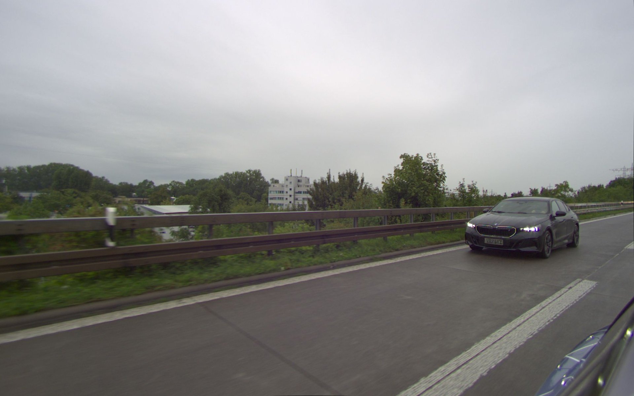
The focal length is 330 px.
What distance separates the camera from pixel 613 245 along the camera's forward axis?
32.9 ft

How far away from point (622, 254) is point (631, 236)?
5.94 meters

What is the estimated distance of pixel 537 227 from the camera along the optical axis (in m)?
8.16

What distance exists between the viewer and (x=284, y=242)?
6765mm

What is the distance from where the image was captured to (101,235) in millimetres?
5058

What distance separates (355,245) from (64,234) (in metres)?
5.99

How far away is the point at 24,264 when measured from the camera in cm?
419

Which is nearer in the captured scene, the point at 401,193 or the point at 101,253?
the point at 101,253

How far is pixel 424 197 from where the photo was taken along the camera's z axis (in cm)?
1807

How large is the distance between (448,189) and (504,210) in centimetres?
1102

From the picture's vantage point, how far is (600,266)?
23.0 ft

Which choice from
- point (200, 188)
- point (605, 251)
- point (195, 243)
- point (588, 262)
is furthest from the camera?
point (200, 188)

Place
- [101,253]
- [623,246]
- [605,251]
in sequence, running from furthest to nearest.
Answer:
1. [623,246]
2. [605,251]
3. [101,253]

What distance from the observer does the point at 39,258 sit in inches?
167

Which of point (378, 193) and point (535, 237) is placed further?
point (378, 193)

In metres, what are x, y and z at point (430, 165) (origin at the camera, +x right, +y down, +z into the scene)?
(7.09, -1.67, 19.81)

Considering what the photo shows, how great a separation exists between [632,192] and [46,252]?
4128 inches

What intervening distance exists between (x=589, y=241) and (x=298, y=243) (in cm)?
1033

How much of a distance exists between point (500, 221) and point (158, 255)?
44.7 meters

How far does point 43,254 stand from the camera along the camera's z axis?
14.0ft

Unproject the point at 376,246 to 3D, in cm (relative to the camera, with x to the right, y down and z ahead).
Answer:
(166, 130, 852)

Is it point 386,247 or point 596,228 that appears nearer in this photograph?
point 386,247

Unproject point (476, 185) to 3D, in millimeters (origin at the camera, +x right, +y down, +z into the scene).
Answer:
(11944, -609, 23938)
